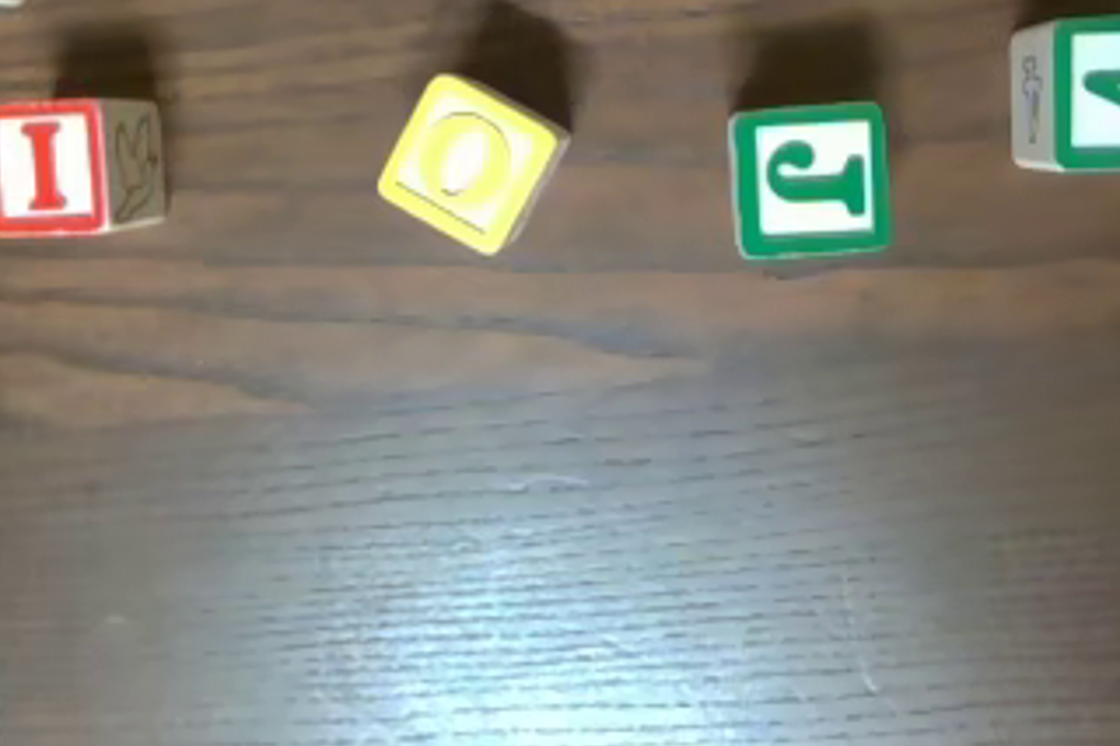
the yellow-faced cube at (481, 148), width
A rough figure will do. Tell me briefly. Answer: I'd estimate 0.03 metres.
